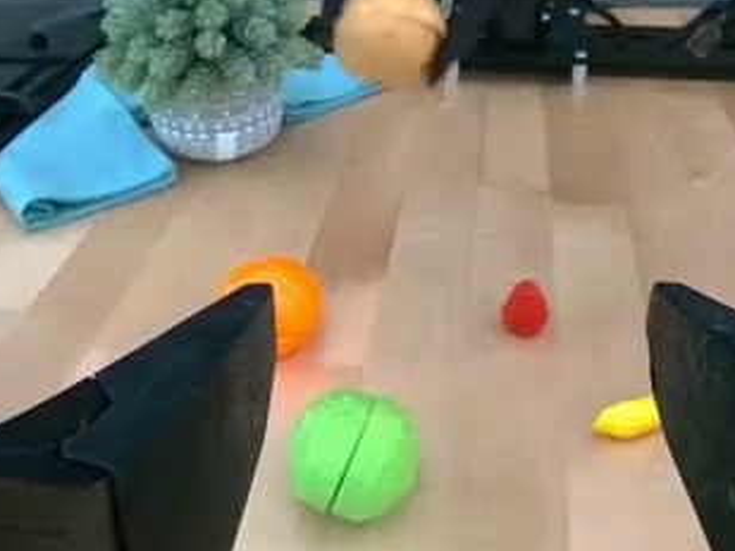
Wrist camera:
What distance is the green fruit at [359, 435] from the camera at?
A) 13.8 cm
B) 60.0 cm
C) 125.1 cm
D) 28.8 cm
D) 28.8 cm

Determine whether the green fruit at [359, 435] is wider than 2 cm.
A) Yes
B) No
A) Yes

